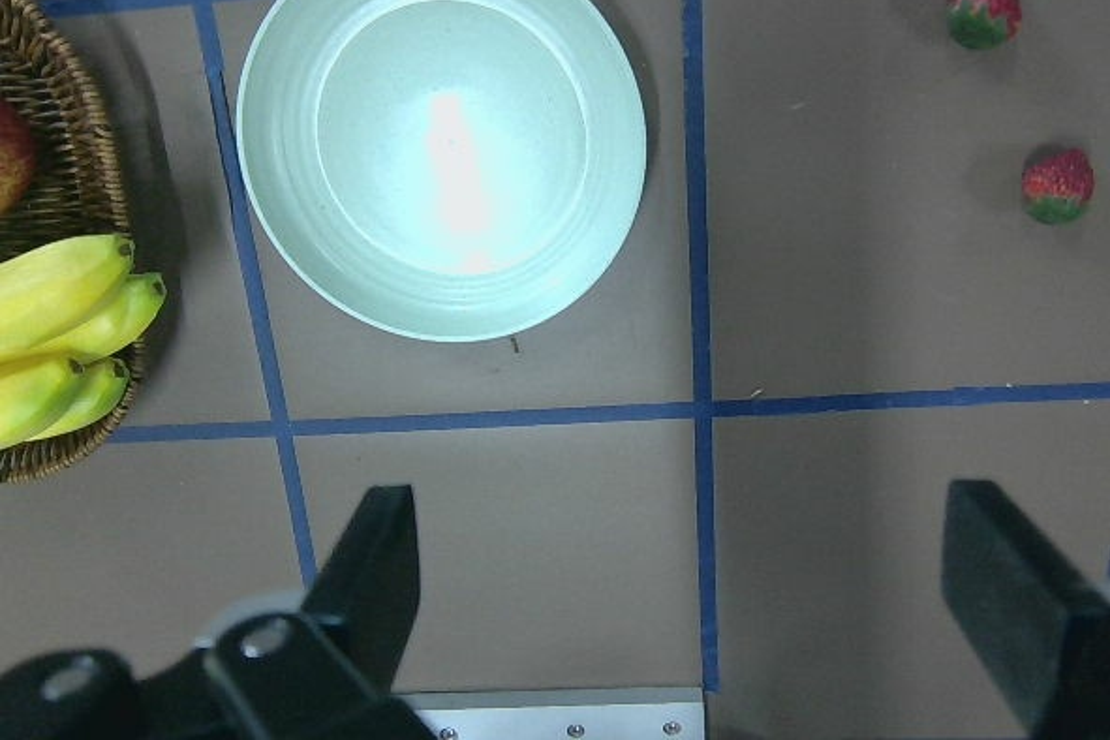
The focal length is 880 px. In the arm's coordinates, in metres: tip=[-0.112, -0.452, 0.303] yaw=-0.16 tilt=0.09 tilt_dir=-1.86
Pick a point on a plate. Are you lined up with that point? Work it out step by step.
Plate: pixel (442, 130)
Spot straight below the gripper: (657, 190)
Offset right in the picture ≈ -0.108 m
Offset up in the picture ≈ 0.032 m
Picture right, in the arm's axes = (cos(yaw), sin(yaw)) = (cos(-0.16), sin(-0.16)) = (0.987, -0.159)
Picture up, in the arm's axes = (-sin(yaw), cos(yaw)) = (0.159, 0.987)
Move = offset right × picture right + offset up × picture up = -0.108 × (0.987, -0.159) + 0.032 × (0.159, 0.987) = (-0.102, 0.049) m
New position = tip + move = (-0.112, -0.452) + (-0.102, 0.049) = (-0.214, -0.403) m
Length of the move = √((-0.102)² + 0.049²) = 0.113 m
Lined up (within 0.02 m)? 0.113 ≥ 0.02, so no
